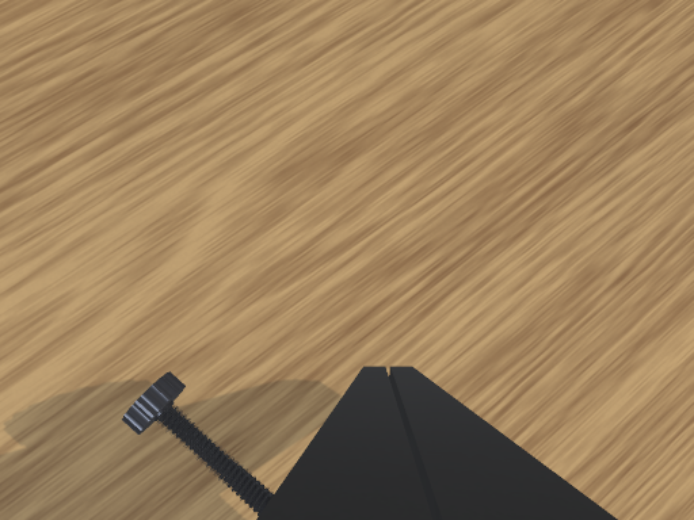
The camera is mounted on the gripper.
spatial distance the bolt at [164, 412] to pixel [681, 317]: 11.9 centimetres
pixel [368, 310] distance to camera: 11.5 centimetres
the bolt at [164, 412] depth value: 9.8 centimetres
